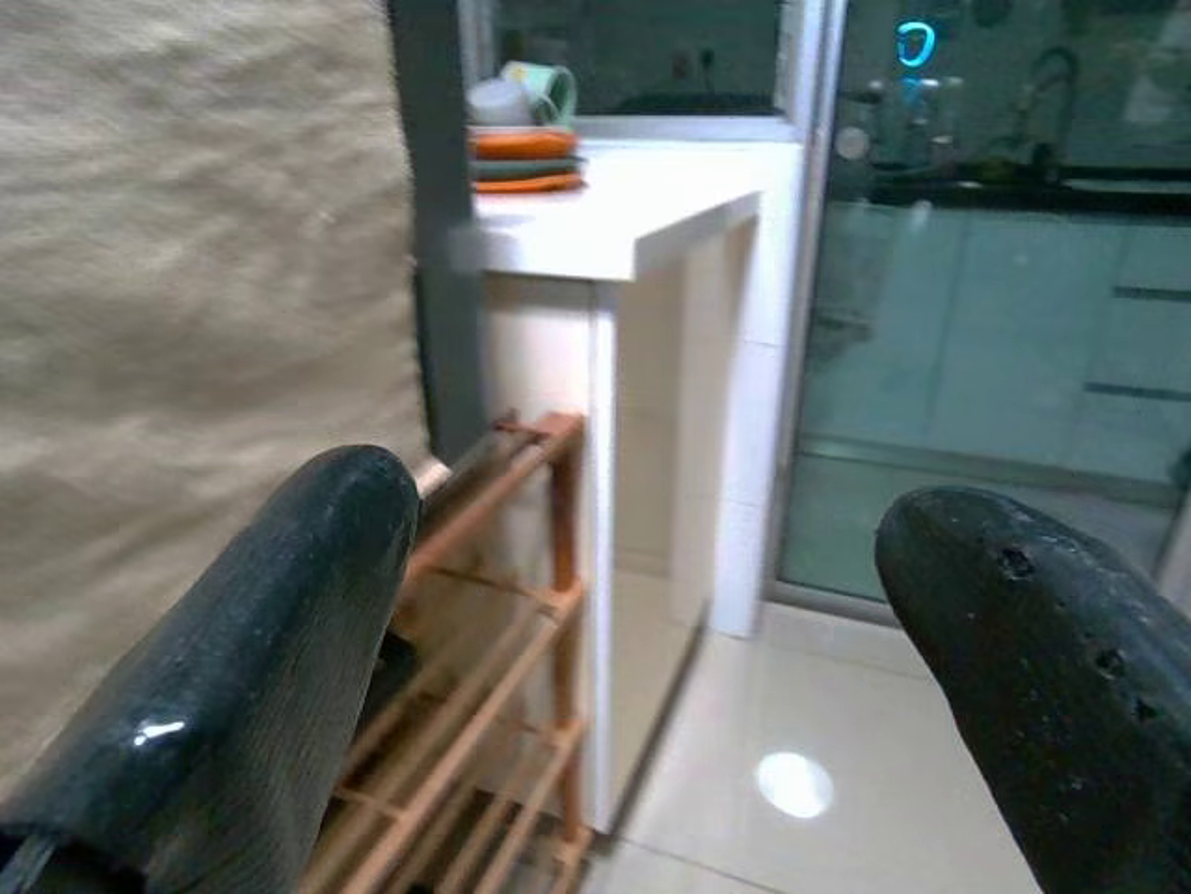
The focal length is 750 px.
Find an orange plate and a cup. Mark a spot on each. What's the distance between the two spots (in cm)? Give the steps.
Orange plate: at (518, 144), depth ≈ 86.8 cm
Cup: at (551, 88), depth ≈ 90.2 cm
Difference across the image ≈ 9.0 cm
Depth difference = 90.2 − 86.8 = 3.4 cm
Distance = √(difference across the image² + depth difference²) = √(9.0² + 3.4²) = 9.6 cm
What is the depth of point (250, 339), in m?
0.319
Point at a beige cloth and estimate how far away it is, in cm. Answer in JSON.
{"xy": [209, 315], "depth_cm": 29.8}
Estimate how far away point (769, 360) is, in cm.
103.5
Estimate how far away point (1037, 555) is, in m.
0.072
